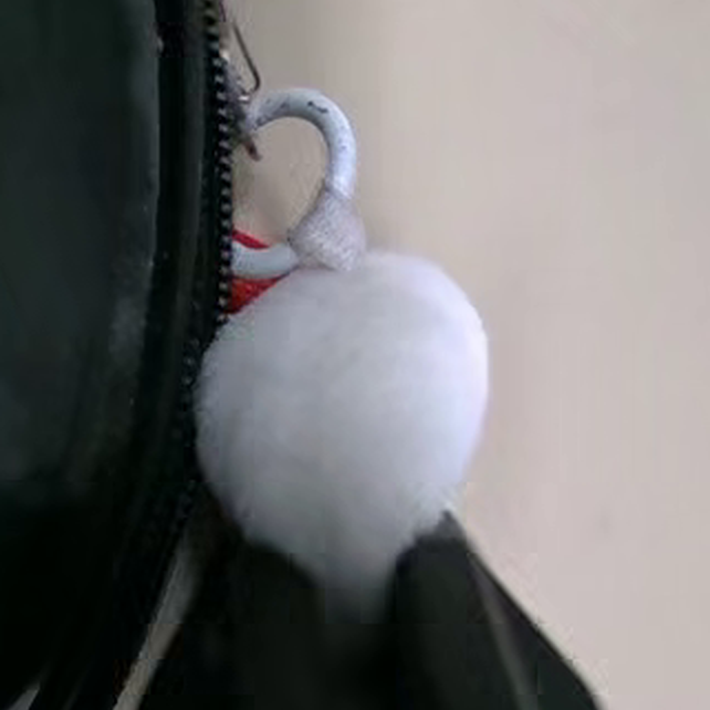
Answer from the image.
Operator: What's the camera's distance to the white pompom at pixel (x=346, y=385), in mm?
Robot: 73
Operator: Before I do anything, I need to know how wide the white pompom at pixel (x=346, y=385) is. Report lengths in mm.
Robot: 26
